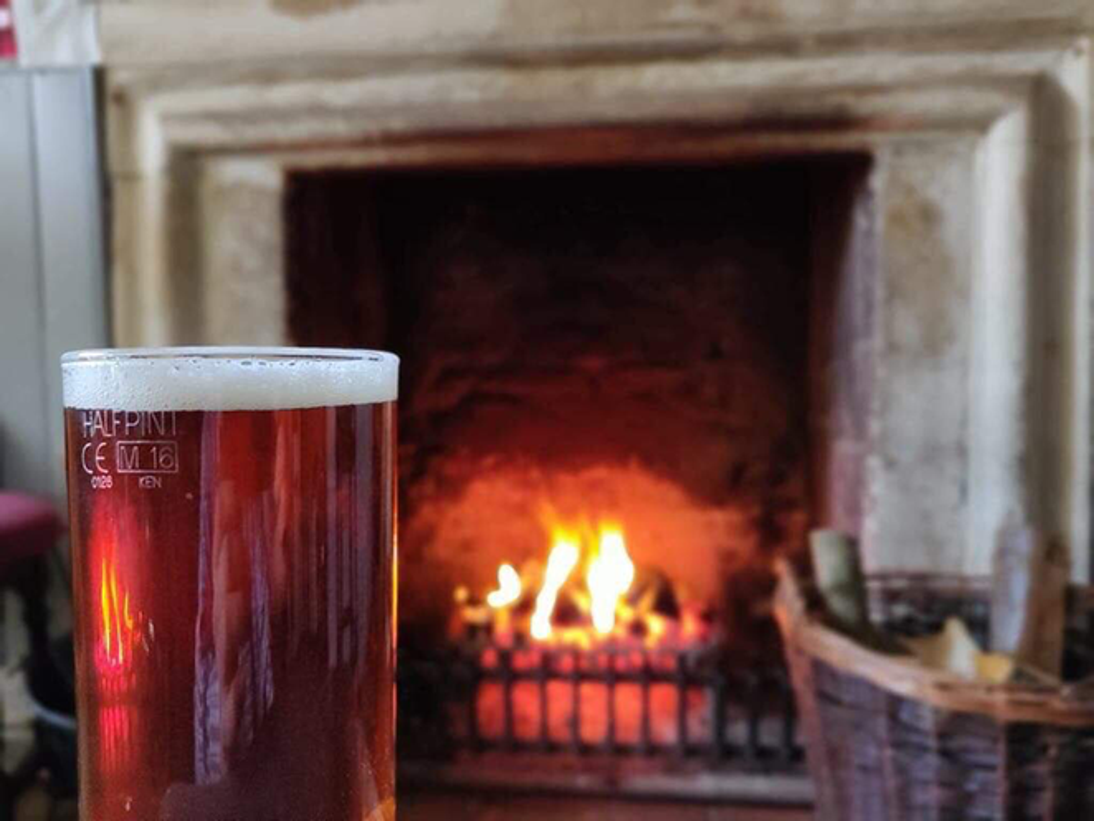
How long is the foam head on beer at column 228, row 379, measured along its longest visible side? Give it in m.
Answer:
0.068 meters
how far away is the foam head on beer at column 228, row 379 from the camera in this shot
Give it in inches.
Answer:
12.0 inches
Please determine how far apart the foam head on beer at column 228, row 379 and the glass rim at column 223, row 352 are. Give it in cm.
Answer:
0.8 centimeters
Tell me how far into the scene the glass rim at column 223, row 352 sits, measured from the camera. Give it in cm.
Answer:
31.1 centimeters
